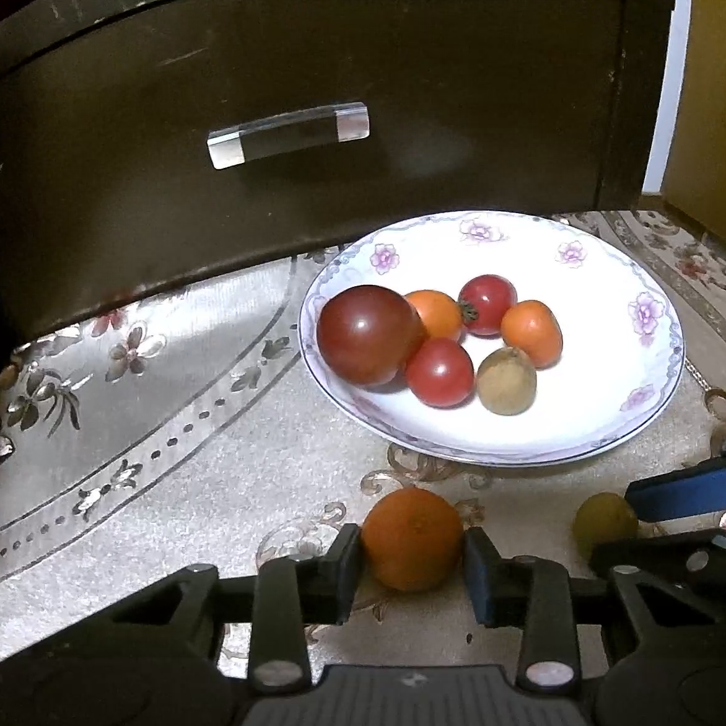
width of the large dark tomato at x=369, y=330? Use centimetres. about 4.0 centimetres
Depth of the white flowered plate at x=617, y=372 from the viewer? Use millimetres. about 203 millimetres
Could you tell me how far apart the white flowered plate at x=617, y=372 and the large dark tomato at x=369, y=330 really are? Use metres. about 0.118 metres
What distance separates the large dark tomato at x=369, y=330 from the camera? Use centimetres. about 17.4 centimetres
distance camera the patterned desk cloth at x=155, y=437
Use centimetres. about 20.2 centimetres
